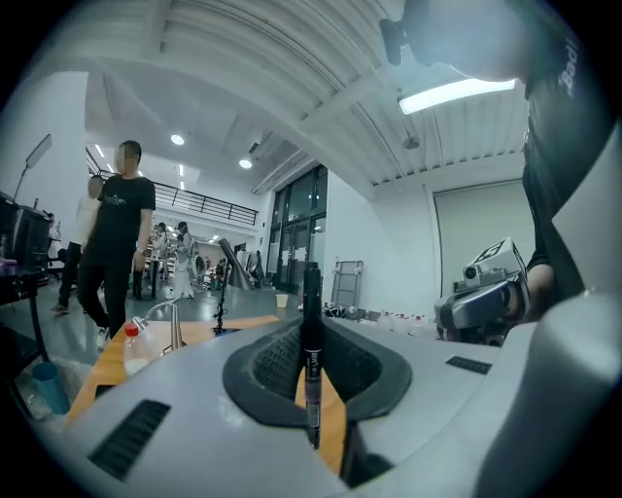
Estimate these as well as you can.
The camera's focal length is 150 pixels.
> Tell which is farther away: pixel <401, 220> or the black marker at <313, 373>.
pixel <401, 220>
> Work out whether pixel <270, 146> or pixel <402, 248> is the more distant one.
pixel <270, 146>
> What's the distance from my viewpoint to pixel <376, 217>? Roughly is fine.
~2.6 m
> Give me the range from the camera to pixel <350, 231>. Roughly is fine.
~3.0 m
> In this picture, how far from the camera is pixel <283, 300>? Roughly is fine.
~3.1 m
